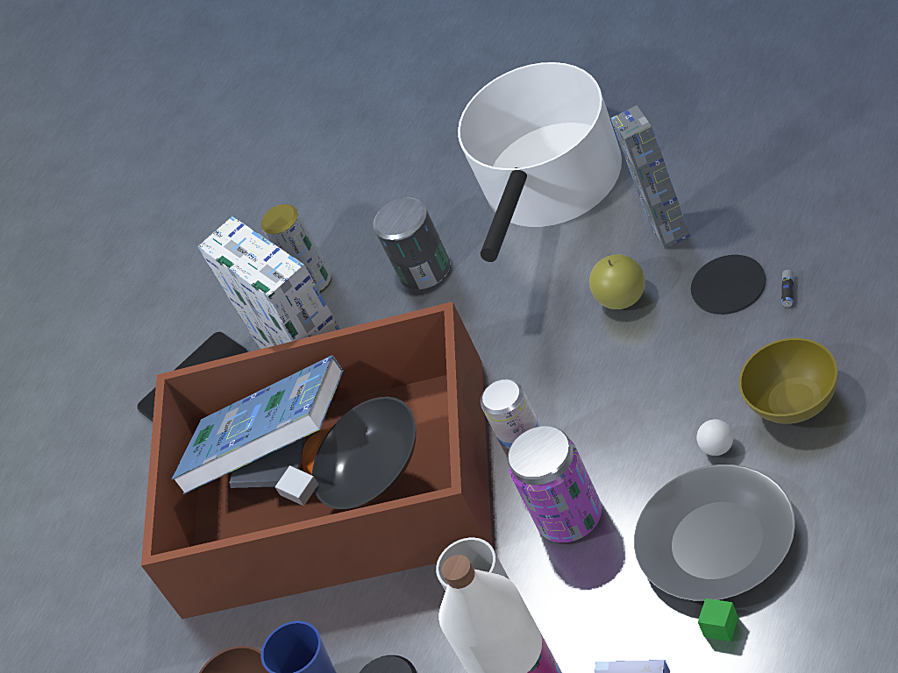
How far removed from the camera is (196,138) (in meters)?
3.139

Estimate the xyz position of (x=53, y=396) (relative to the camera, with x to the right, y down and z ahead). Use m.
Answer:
(-0.548, 0.083, 2.876)

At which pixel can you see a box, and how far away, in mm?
(651,176), 2594 mm

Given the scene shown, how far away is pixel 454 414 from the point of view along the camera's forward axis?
2457 mm

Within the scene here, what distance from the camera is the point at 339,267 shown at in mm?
2858

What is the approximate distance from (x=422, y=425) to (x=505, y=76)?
1.719 ft

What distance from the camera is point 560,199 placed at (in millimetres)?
2744

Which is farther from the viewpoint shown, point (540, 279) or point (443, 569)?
point (540, 279)

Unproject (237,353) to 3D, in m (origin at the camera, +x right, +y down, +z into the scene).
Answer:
(-0.286, 0.023, 2.802)

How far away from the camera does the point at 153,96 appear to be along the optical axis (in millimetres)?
3241

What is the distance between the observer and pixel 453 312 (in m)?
2.568

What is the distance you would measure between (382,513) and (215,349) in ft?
1.706

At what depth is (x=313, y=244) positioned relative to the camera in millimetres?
2798

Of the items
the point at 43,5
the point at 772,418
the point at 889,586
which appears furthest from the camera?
the point at 43,5

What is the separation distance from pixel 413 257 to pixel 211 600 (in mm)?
532

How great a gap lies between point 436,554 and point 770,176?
2.245ft

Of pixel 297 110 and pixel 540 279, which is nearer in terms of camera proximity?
pixel 540 279

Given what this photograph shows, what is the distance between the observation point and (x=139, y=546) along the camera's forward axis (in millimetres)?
2646

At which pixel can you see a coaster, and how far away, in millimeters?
(728, 284), 2607 millimeters
